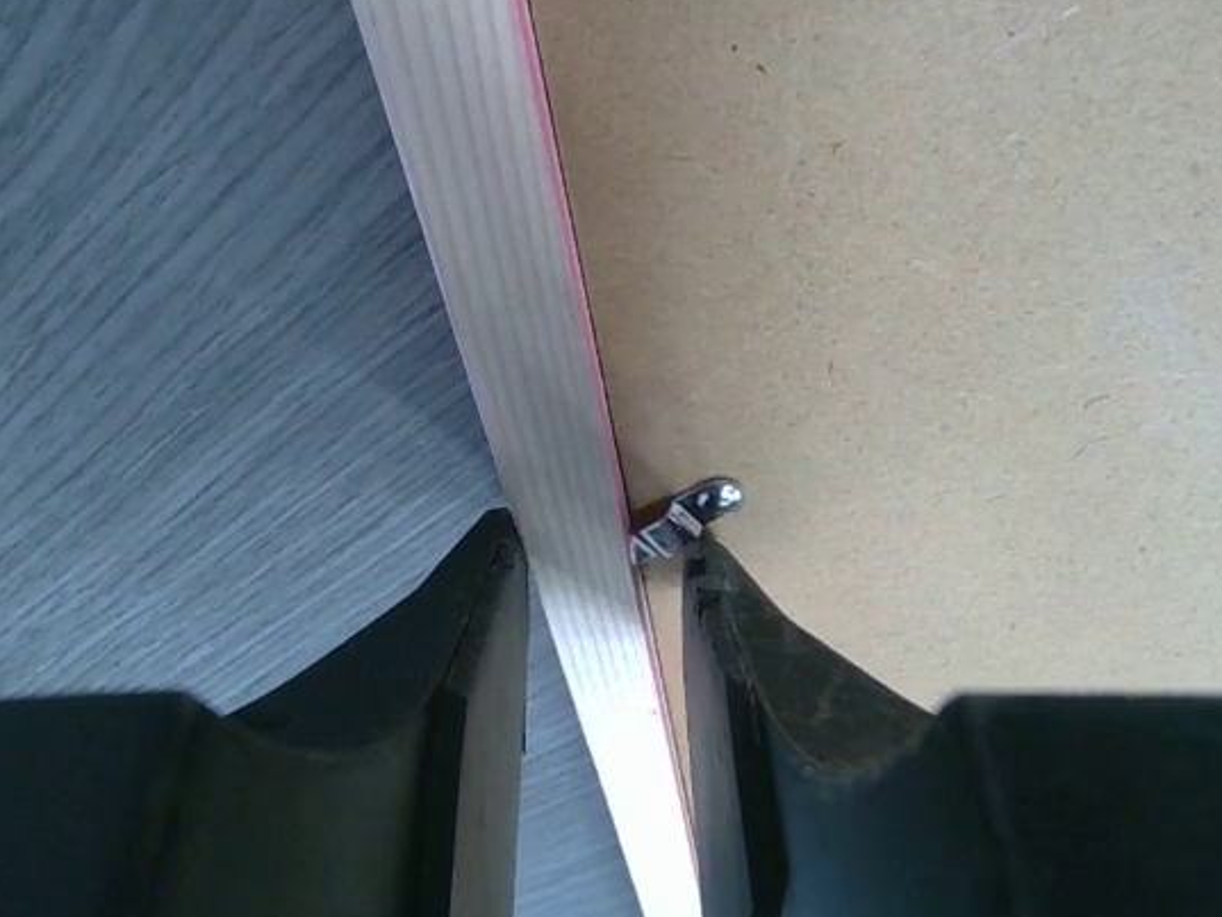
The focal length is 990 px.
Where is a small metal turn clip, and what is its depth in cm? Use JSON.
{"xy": [715, 497], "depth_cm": 14.6}
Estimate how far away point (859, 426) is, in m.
0.138
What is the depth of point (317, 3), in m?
0.102
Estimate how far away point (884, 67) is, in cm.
10.1
